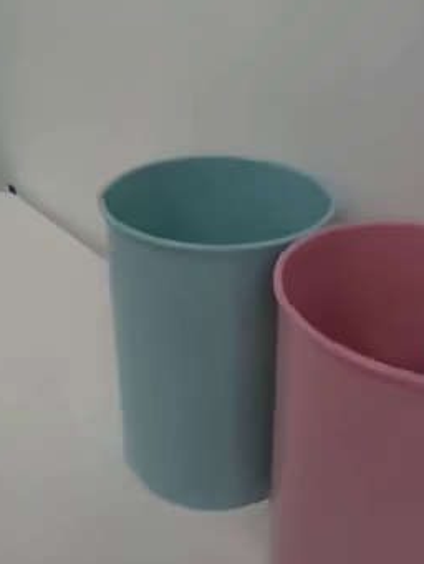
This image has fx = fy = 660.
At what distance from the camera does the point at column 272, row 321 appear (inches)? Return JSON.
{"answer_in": 16.8}
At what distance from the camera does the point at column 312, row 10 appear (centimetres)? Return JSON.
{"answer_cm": 47.2}
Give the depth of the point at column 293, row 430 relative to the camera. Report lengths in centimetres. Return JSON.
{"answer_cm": 36.0}
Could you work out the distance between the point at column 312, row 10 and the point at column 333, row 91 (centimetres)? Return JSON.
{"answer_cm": 6.3}
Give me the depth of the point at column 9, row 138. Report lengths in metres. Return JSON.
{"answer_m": 0.991}
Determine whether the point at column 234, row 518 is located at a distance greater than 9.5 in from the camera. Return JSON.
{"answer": true}
